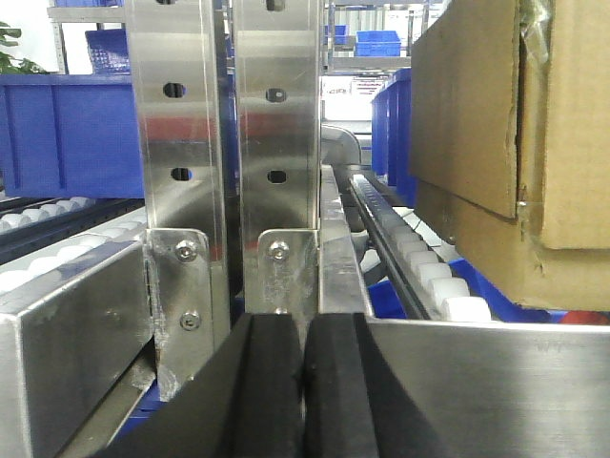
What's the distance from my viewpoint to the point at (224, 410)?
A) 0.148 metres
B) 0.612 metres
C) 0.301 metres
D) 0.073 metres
D)
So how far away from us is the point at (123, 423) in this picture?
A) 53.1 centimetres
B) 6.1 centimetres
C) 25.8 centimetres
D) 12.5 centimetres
C)
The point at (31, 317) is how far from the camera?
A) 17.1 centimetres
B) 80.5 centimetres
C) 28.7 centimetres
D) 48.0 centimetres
A)
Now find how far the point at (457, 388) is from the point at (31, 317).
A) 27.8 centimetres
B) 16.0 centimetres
B)
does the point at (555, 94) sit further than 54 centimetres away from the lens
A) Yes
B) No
B)
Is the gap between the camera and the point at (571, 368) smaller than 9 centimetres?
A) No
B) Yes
A)
